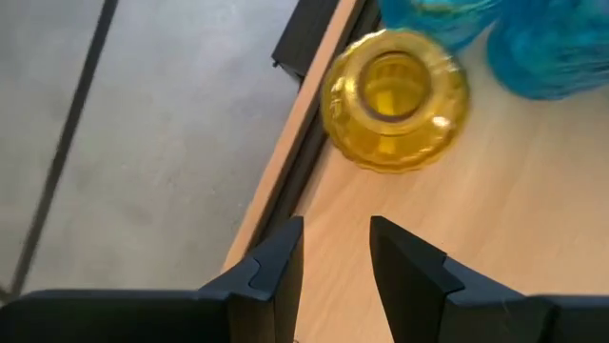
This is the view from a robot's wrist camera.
Compute the displacement from the fingertips to the yellow vase @ column 375, row 136 in the end-effector frame. I need it in cm. No need to be exact.
right: 2 cm; up: 3 cm; forward: 3 cm
How far ahead of the fingertips, along the gripper's axis, is the blue vase @ column 449, row 19, in cm? No need to be exact.
4 cm
gripper has to go right for the blue vase @ column 449, row 19? (yes/no)
yes
In the wrist image, what vertical offset does the blue vase @ column 449, row 19 have from the end effector's pointing axis, in cm? No need to be exact.
up: 7 cm
